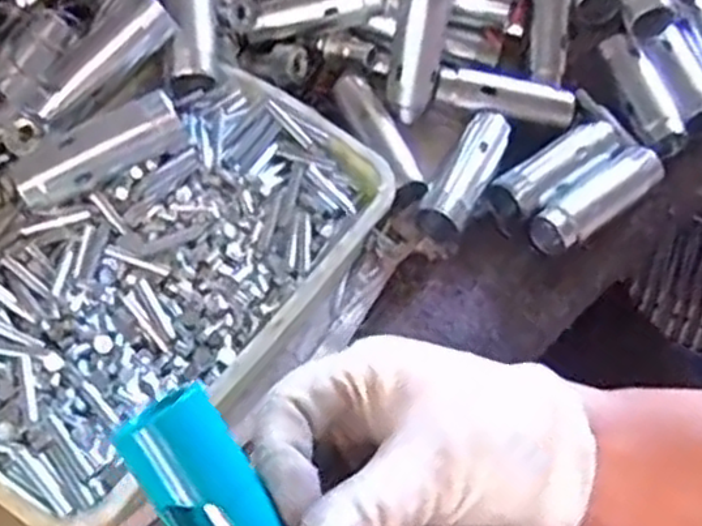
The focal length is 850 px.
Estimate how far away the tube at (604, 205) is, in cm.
39.8
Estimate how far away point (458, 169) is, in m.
0.386
